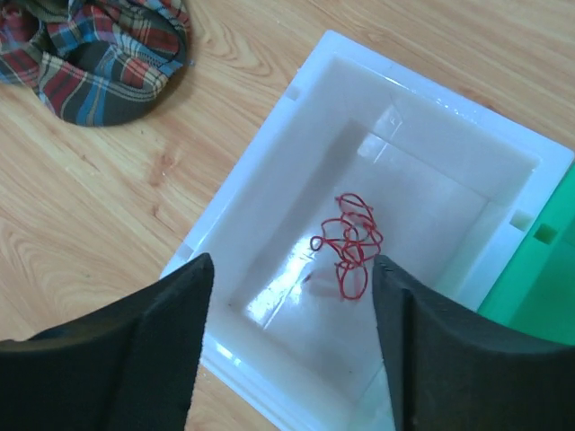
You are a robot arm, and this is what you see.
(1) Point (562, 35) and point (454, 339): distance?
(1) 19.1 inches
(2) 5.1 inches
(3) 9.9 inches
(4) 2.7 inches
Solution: 3
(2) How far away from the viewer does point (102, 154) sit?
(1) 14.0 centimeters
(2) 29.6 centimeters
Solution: 2
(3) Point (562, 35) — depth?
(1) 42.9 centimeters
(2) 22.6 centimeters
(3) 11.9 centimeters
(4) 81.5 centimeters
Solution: 2
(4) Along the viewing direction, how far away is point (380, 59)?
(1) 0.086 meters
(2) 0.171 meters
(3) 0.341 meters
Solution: 2
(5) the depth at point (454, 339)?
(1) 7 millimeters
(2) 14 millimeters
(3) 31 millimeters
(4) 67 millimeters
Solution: 4
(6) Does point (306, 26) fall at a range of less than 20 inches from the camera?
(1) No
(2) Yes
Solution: 2
